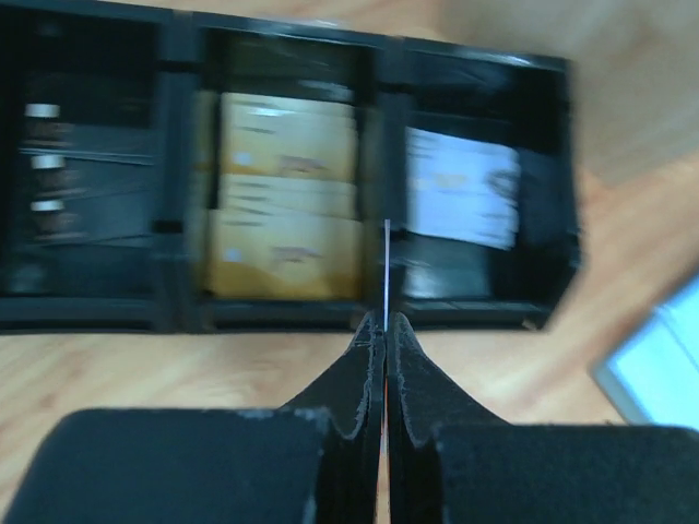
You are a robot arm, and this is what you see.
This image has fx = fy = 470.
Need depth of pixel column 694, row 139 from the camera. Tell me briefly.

The camera sees pixel column 694, row 139 at a depth of 282 millimetres.

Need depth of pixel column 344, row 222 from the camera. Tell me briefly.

The camera sees pixel column 344, row 222 at a depth of 336 millimetres.

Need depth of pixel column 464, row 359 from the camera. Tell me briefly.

The camera sees pixel column 464, row 359 at a depth of 342 millimetres.

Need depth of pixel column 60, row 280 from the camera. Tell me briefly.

The camera sees pixel column 60, row 280 at a depth of 314 millimetres.

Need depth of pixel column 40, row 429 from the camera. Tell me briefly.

The camera sees pixel column 40, row 429 at a depth of 302 millimetres.

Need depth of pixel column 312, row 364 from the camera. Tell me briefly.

The camera sees pixel column 312, row 364 at a depth of 327 millimetres.

